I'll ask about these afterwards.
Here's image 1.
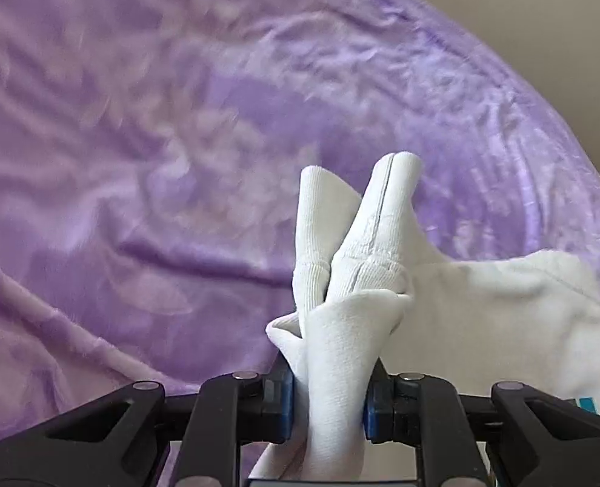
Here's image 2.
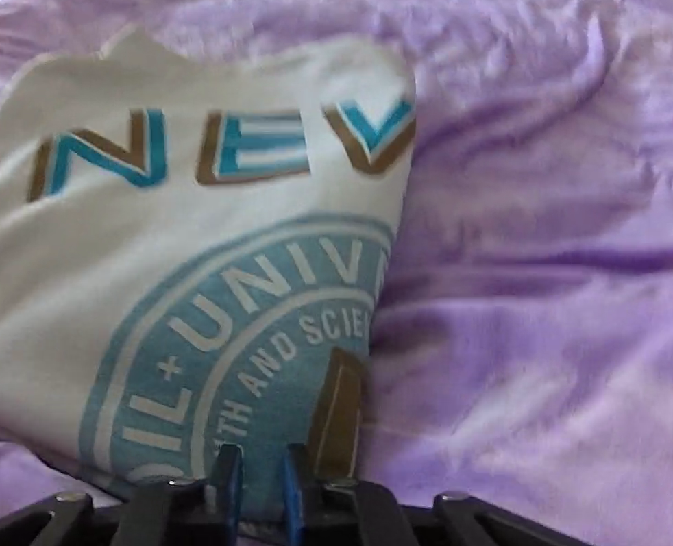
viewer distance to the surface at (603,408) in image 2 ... 13.8 cm.
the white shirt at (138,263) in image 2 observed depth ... 19.0 cm.
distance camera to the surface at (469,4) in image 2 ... 59.5 cm.
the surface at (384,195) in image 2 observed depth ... 22.9 cm.
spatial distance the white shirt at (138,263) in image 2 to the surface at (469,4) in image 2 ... 59.7 cm.
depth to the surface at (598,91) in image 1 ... 188.0 cm.
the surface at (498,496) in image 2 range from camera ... 12.3 cm.
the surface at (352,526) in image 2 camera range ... 8.2 cm.
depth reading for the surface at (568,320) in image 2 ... 16.9 cm.
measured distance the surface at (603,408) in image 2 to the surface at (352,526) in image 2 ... 9.7 cm.
